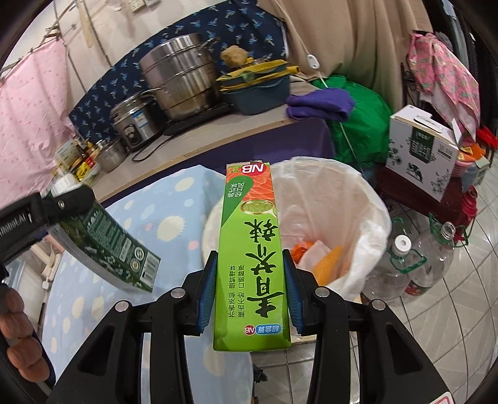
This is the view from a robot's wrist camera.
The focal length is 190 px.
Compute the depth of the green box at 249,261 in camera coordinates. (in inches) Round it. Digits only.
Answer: 4
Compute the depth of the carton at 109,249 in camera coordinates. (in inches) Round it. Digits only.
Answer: 5
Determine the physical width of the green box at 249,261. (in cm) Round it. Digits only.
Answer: 4
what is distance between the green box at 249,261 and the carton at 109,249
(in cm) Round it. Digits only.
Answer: 11
